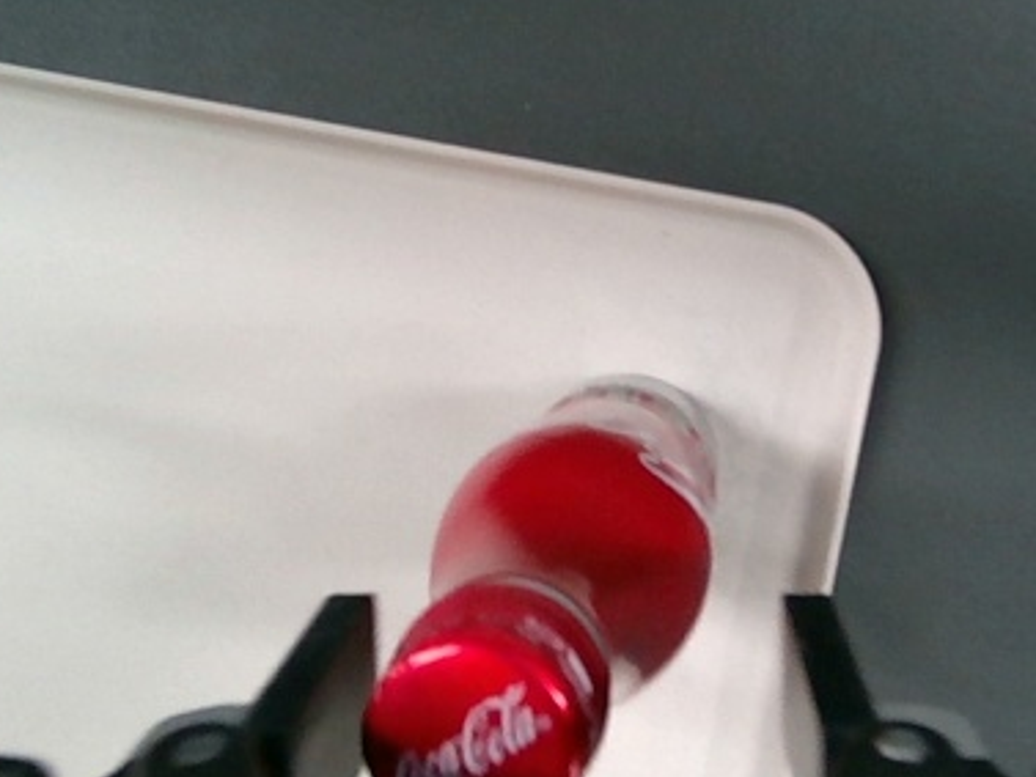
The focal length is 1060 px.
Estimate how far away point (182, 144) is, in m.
0.314
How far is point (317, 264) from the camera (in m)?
0.311
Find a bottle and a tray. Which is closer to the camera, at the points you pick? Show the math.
Bottle: pixel (572, 539), depth ≈ 17.4 cm
Tray: pixel (119, 374), depth ≈ 31.4 cm
Depths: 17.4 < 31.4
Answer: bottle
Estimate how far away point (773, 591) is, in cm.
30.1
